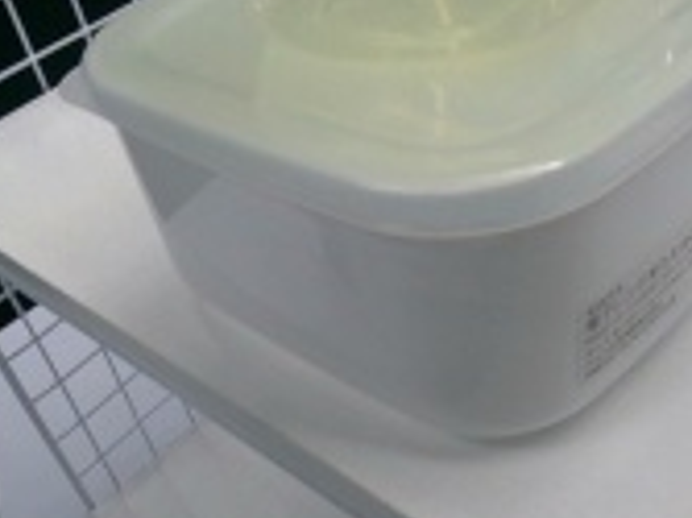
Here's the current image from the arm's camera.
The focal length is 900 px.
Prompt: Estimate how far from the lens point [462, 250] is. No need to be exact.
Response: 134 mm

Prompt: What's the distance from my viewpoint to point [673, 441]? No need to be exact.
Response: 163 mm

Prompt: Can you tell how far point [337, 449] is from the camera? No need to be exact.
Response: 176 mm

